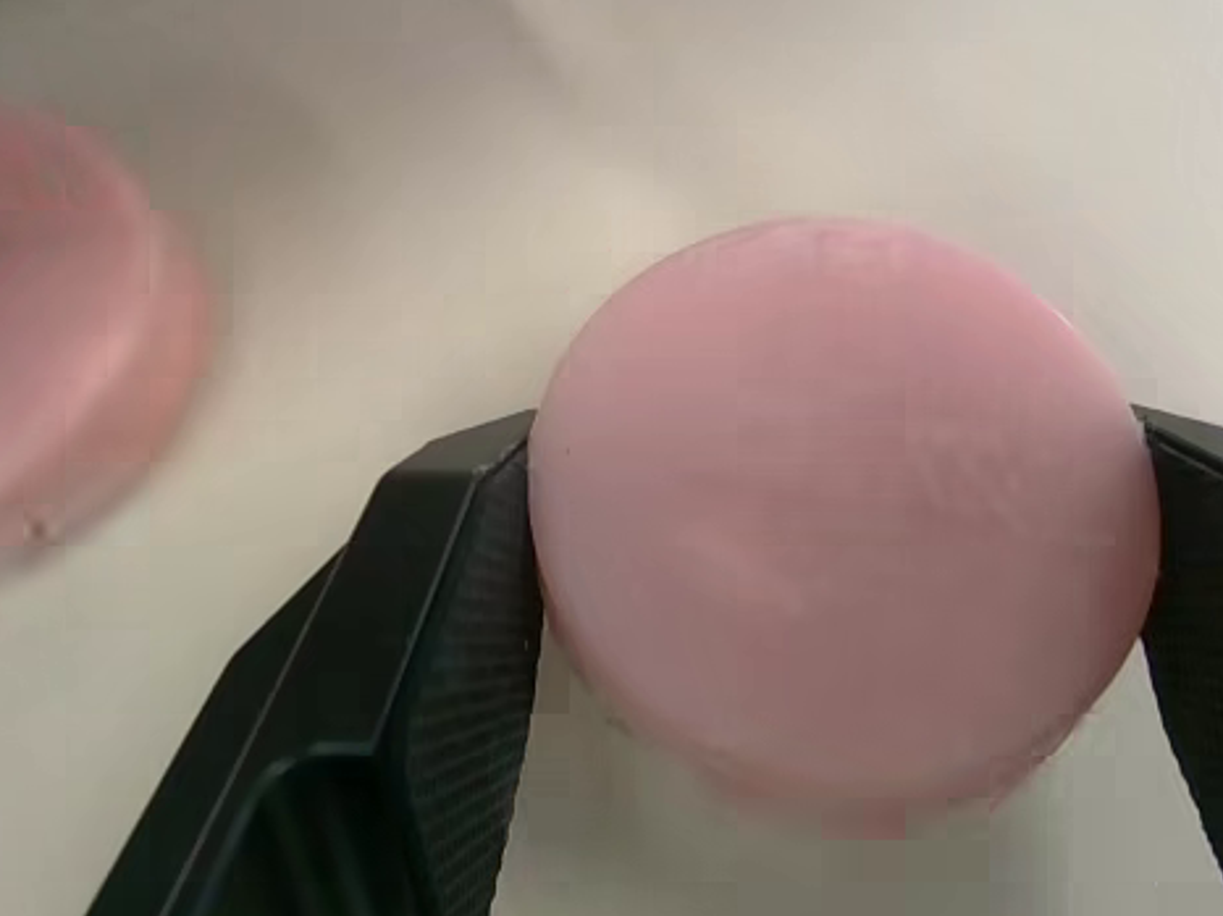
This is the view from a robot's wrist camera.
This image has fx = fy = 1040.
Q1. In the real world, how wide is the pink disc seen at [846, 492], in centimetres? Tell me briefly.
A1. Best guess: 4.8 cm.

